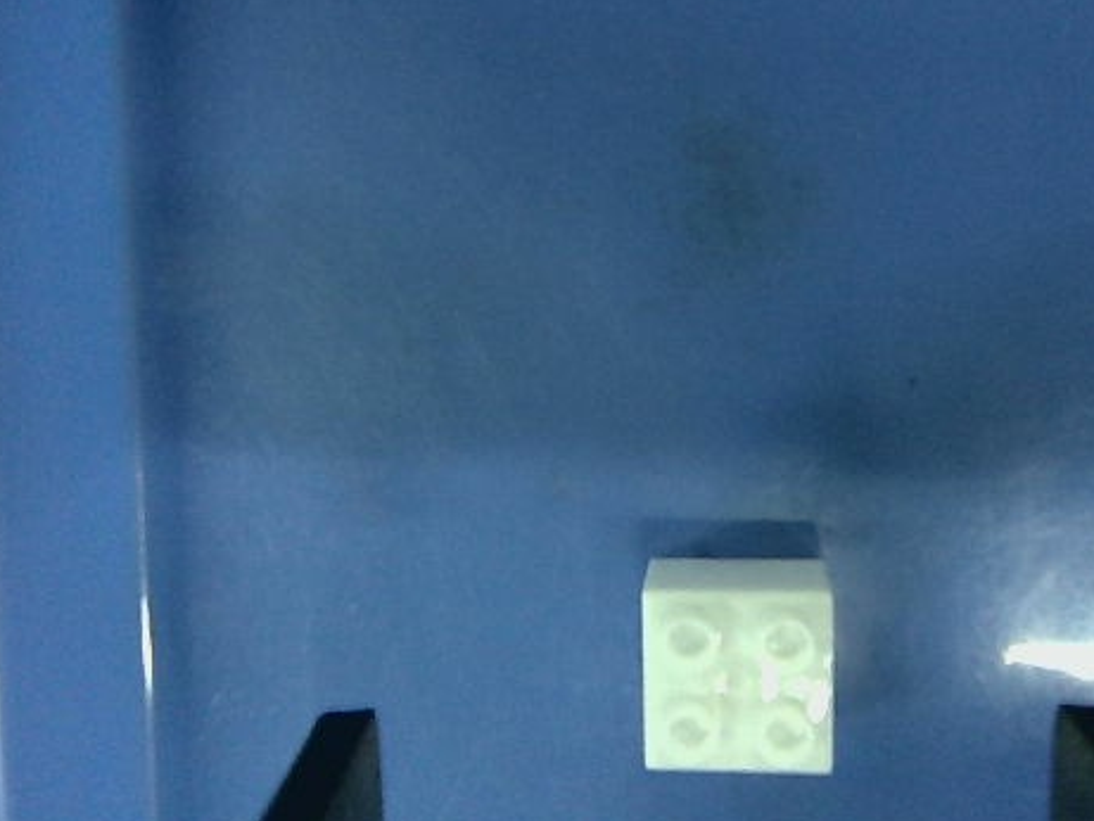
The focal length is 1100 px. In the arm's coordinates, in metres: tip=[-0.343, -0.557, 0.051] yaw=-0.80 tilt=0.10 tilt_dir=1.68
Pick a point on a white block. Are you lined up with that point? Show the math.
White block: pixel (736, 629)
Where the gripper would land: (723, 628)
Offset right in the picture ≈ 0.002 m
Offset up in the picture ≈ -0.001 m
Picture right, in the arm's axes = (cos(yaw), sin(yaw)) = (cos(-0.80), sin(-0.80)) = (0.697, -0.717)
Picture up, in the arm's axes = (-sin(yaw), cos(yaw)) = (0.717, 0.697)
Move = offset right * picture right + offset up * picture up = 0.002 * (0.697, -0.717) + (-0.001) * (0.717, 0.697) = (0.001, -0.002) m
Target = tip + move = (-0.343, -0.557) + (0.001, -0.002) = (-0.342, -0.559) m
Distance to move = sqrt(0.001^2 + (-0.002)^2) = 0.002 m
Lined up (within 0.02 m)? 0.002 < 0.02, so yes
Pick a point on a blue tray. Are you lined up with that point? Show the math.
Blue tray: pixel (473, 186)
Where the gripper would land: (723, 628)
Offset right in the picture ≈ -0.047 m
Offset up in the picture ≈ 0.083 m
Picture right, in the arm's axes = (cos(yaw), sin(yaw)) = (cos(-0.80), sin(-0.80)) = (0.697, -0.717)
Picture up, in the arm's axes = (-sin(yaw), cos(yaw)) = (0.717, 0.697)
Move = offset right * picture right + offset up * picture up = -0.047 * (0.697, -0.717) + 0.083 * (0.717, 0.697) = (0.027, 0.092) m
Target = tip + move = (-0.343, -0.557) + (0.027, 0.092) = (-0.316, -0.465) m
Distance to move = sqrt(0.027^2 + 0.092^2) = 0.096 m
Lined up (within 0.02 m)? 0.096 >= 0.02, so no
